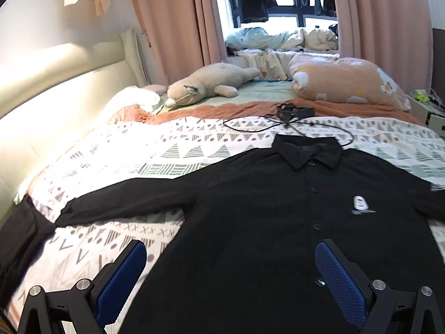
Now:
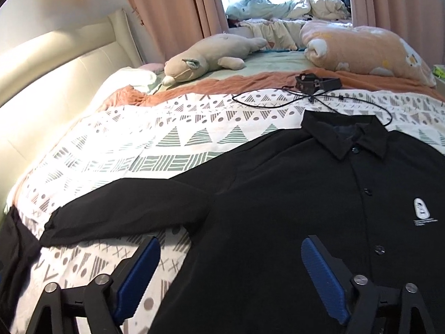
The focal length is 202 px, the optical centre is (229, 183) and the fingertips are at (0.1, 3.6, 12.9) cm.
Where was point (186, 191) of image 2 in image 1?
[182, 185]
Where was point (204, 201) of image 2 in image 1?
[196, 190]
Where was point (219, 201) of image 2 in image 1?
[206, 191]
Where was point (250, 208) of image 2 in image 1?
[226, 196]
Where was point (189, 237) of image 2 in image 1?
[183, 215]
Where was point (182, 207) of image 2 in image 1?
[180, 194]
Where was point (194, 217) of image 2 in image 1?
[188, 199]
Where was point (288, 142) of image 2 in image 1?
[260, 157]
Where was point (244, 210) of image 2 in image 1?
[222, 197]
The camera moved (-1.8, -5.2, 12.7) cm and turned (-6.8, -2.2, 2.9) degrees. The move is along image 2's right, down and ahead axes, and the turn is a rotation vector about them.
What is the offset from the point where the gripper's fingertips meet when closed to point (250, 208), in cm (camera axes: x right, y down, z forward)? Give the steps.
Match in image 1: (226, 196)
Lens distortion: small
Corrected for the turn = (226, 196) rotated by (6.8, 2.2, -2.9) degrees = (234, 172)
Disparity in y = 172 − 208 = -36 px
Pixels from centre = 172 − 183 = -11 px
Depth = (focal length × move down − pixels from centre × move ahead) ÷ disparity = (202 × (-5.2) − (-11) × 12.7) ÷ (-36) = (-1050.4 − (-139.7)) ÷ (-36) = -910.7 ÷ (-36) = 25.3 cm
Right of the camera = (x − centre x) × depth ÷ focal length = (250 − 229) × 25.3 ÷ 202 = 2.6 cm
Down from the camera = (y − centre y) × depth ÷ focal length = (208 − 183) × 25.3 ÷ 202 = 3.1 cm
From the fingertips = (right, down, depth) − fingertips = (2.6, 3.1, 25.3) − (0.1, 3.6, 12.9) = (2.5, -0.5, 12.4) cm
Between the fingers? no
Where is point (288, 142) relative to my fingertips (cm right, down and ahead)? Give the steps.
Match in image 1: (260, 157)
Lens distortion: too large to triangulate
Depth by eye ≈ 34.6 cm
Right of the camera ≈ 10.6 cm
Down from the camera ≈ -7.4 cm
From the fingertips = (right, down, depth) − fingertips = (10.6, -7.4, 34.6) − (0.1, 3.6, 12.9) = (10.5, -11.0, 21.7) cm
Between the fingers? no
